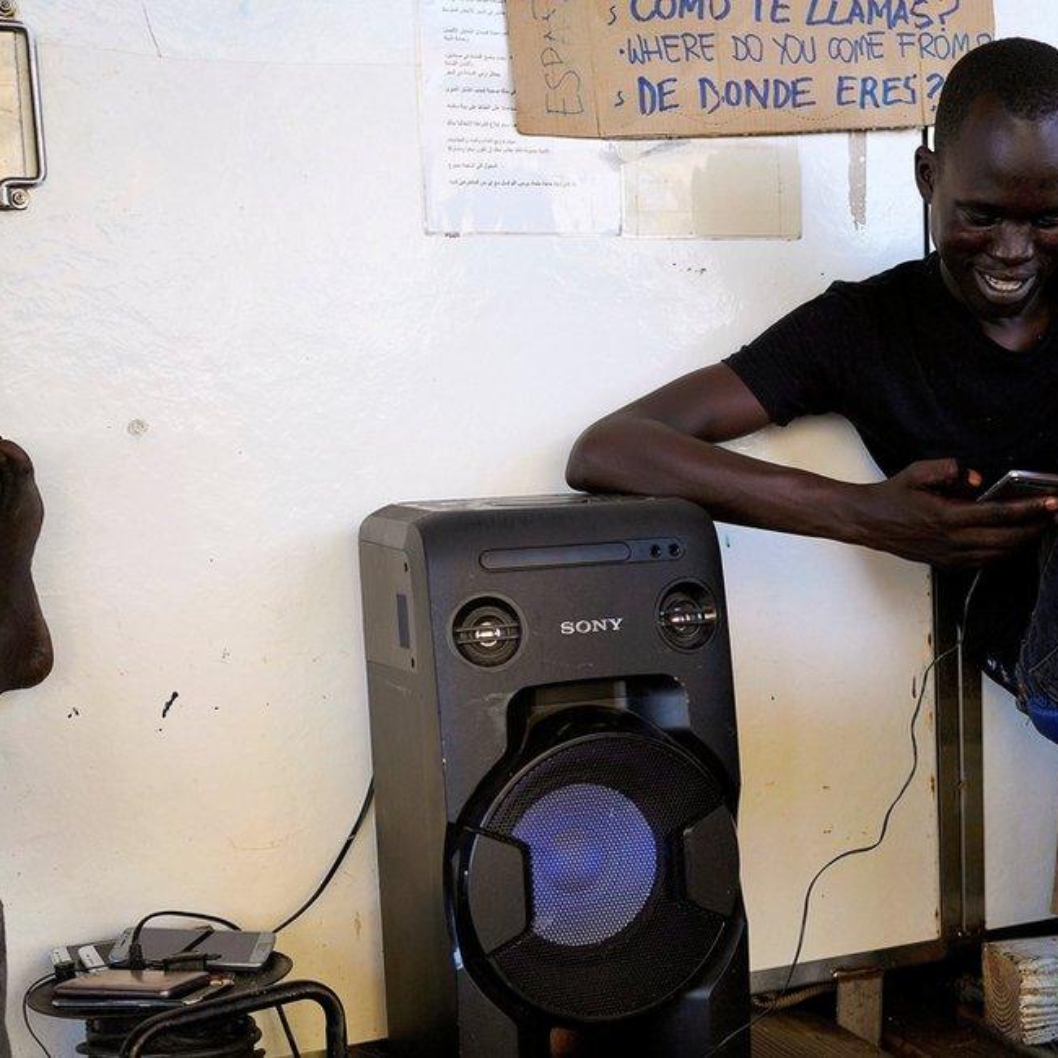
[request] What distance is the charging phone on floor located at <201, 944> from the camera at? (Unit: m)
[reply] 2.20 metres
[request] Which one's nearer, the point at <23, 529> or the point at <870, 135>?
[reply] The point at <23, 529>
[request] What's the distance from my viewpoint to the smartphone in hand? (Unit: m)
[reply] 2.14 metres
[request] Depth estimate for the point at <31, 537>, please. (Unit: m)
[reply] 2.22 metres
[request] What is the distance between the camera and the point at <607, 74>? (Unit: m)
[reply] 2.44 metres
